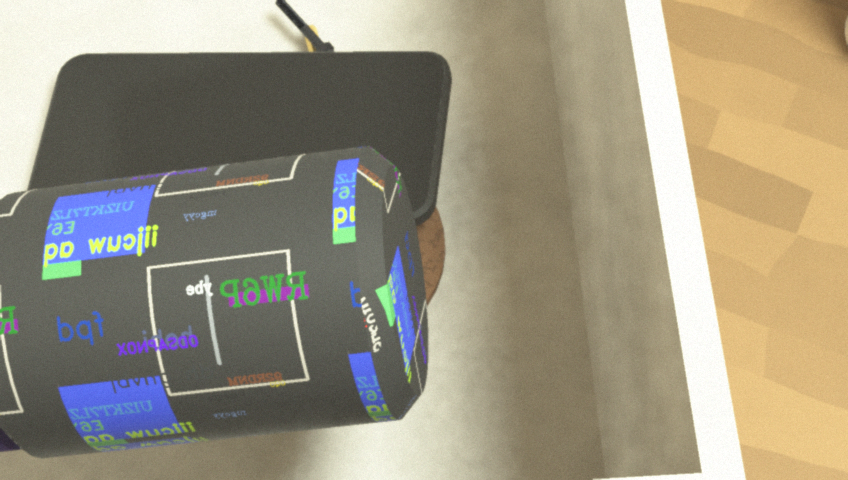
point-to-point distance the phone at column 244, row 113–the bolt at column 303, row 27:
5 cm
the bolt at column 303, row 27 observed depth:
66 cm
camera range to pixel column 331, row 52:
64 cm
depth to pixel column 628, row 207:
48 cm
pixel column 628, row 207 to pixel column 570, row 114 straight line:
14 cm
